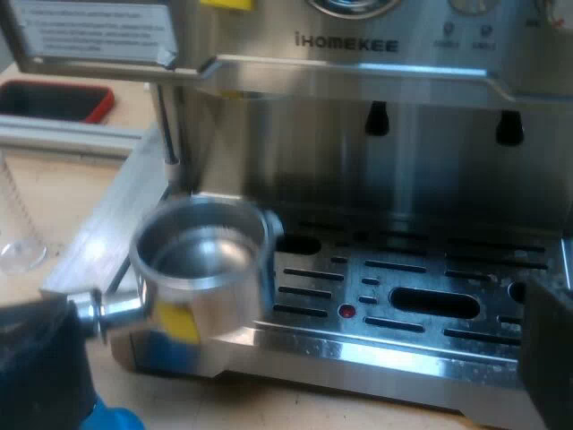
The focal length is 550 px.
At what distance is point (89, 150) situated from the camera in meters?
0.55

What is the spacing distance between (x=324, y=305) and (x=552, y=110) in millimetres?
190

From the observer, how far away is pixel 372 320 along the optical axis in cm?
34.8

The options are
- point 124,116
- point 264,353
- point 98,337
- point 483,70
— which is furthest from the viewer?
point 124,116

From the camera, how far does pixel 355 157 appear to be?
1.262ft

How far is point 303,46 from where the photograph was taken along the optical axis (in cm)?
21.7

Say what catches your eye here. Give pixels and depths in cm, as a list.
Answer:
- espresso machine [359, 98]: 22.8 cm
- drip tray [420, 301]: 36.3 cm

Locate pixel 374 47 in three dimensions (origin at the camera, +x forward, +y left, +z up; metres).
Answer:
(0.213, -0.031, 0.069)

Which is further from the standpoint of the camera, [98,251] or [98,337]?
[98,251]

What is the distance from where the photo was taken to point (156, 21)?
21.7 centimetres

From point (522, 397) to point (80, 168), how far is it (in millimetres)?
451

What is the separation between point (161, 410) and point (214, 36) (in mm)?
261

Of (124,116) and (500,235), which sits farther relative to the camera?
(124,116)

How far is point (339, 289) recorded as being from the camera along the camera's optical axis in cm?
36.6

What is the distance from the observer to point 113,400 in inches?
14.97

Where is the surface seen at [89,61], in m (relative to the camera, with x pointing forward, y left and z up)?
(0.237, 0.088, 0.070)

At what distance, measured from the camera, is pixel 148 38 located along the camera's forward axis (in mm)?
223

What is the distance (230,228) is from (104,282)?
15.4cm
